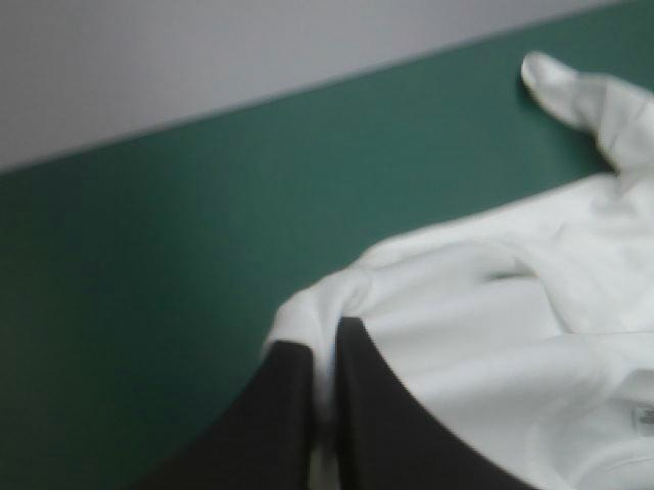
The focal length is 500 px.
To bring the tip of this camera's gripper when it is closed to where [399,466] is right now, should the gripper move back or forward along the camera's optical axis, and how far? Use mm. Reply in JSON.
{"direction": "back", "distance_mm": 57}

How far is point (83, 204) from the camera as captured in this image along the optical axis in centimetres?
51.0

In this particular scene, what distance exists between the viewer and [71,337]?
44.9cm

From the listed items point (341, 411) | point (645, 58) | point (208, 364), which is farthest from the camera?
point (645, 58)

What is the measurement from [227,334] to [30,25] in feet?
1.32

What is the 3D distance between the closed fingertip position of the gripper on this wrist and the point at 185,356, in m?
0.35

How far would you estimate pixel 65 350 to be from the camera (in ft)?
1.46

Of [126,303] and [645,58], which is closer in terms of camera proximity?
[126,303]

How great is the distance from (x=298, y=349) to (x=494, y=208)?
0.45 metres

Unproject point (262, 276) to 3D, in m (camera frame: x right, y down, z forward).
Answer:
(-0.057, 0.053, 0.477)

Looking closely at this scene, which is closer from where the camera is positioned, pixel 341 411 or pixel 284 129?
pixel 341 411

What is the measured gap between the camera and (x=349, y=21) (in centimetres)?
61.8

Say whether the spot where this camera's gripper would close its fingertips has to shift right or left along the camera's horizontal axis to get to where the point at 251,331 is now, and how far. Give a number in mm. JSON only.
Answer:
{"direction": "left", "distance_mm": 65}

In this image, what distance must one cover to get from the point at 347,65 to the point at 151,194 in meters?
0.27

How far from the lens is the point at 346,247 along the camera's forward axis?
49.2cm

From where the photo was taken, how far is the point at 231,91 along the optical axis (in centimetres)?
57.8

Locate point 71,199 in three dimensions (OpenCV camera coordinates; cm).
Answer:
(-25.3, -2.1, 51.3)

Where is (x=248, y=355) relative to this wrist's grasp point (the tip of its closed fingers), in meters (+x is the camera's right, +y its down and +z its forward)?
(-0.066, 0.088, 0.322)

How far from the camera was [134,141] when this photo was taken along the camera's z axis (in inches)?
21.59

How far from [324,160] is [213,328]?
0.681ft

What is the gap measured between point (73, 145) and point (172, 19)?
183 millimetres

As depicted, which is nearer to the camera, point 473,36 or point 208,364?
point 208,364

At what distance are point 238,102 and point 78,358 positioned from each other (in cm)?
30.9

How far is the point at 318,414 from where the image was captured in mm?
102

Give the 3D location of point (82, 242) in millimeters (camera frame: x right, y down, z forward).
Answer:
(-232, 22, 491)

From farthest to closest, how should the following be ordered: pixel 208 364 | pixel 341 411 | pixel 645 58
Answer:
pixel 645 58 > pixel 208 364 > pixel 341 411

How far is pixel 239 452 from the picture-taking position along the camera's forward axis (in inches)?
2.61
